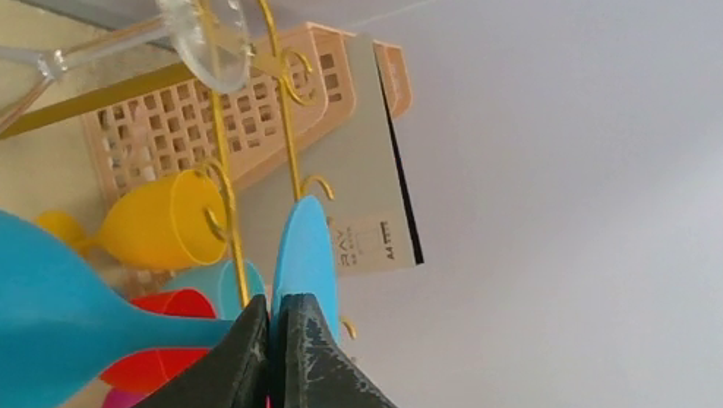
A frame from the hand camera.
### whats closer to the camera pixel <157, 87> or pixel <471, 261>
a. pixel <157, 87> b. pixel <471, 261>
a. pixel <157, 87>

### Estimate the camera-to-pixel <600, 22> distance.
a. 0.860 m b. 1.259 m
a. 0.860 m

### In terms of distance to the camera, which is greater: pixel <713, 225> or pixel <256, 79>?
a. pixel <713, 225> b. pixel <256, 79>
a. pixel <713, 225>

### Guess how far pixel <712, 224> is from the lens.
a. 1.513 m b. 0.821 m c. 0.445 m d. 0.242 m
b. 0.821 m

